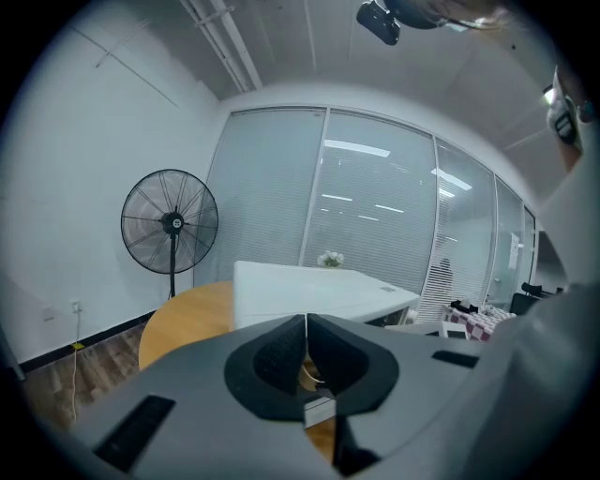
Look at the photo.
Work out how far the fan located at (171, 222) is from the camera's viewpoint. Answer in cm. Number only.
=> 81.8
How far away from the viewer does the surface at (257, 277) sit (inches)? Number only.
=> 10.0
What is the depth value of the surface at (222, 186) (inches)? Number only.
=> 46.1
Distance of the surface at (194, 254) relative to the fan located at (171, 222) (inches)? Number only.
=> 12.1
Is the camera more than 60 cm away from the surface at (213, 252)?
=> Yes
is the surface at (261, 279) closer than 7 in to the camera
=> No
